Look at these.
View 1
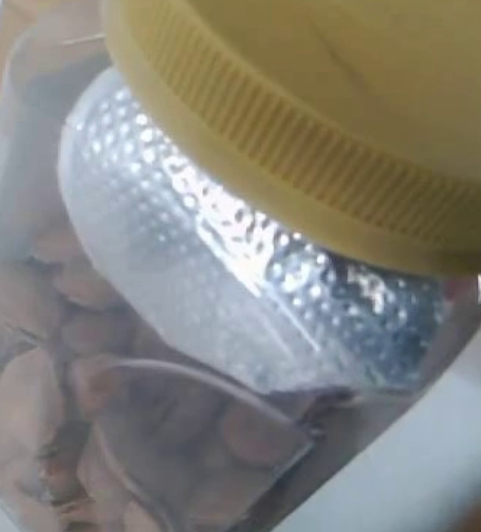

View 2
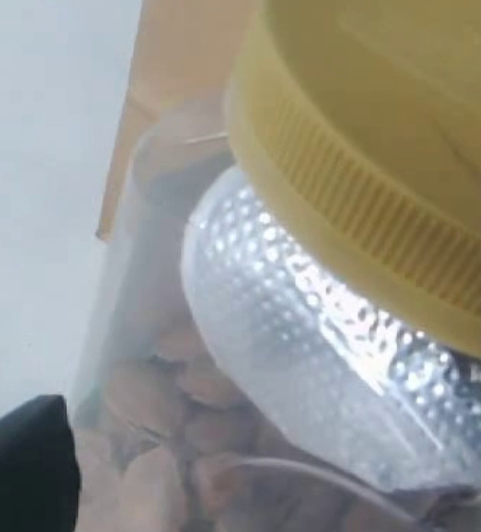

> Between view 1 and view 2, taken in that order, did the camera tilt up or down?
up
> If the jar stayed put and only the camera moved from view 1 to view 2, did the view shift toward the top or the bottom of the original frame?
the top
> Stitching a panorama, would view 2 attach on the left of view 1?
yes
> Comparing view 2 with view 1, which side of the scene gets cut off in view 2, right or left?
right
